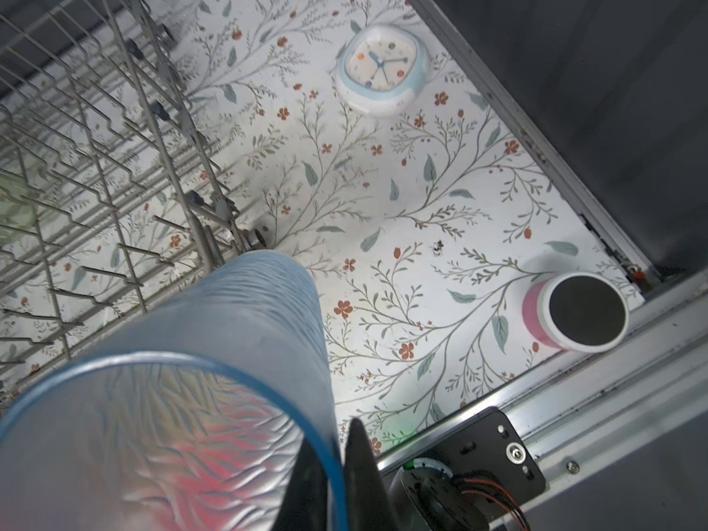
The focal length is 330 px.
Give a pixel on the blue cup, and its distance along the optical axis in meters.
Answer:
(210, 318), 0.084 meters

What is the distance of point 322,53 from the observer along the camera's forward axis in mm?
422

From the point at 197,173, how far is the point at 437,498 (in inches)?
16.48

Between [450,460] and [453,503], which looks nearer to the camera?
[453,503]

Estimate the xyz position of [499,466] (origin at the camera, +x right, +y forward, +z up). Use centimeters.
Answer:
(12.8, 30.9, -16.7)

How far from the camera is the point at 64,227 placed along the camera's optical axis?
43.7 centimetres

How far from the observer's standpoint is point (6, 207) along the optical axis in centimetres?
37.0

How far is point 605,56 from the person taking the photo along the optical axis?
0.277 metres

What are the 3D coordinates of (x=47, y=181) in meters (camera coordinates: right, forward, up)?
(-0.462, 0.464, 0.119)

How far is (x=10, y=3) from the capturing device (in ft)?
1.468

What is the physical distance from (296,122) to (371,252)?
0.188m

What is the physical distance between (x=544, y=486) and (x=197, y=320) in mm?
341

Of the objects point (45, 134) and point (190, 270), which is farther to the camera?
point (45, 134)

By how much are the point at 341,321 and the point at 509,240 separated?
0.193 m

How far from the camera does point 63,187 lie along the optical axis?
0.457m

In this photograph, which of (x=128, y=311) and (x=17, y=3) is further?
(x=17, y=3)

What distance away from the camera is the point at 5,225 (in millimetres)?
376

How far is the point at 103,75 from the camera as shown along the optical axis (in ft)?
1.565
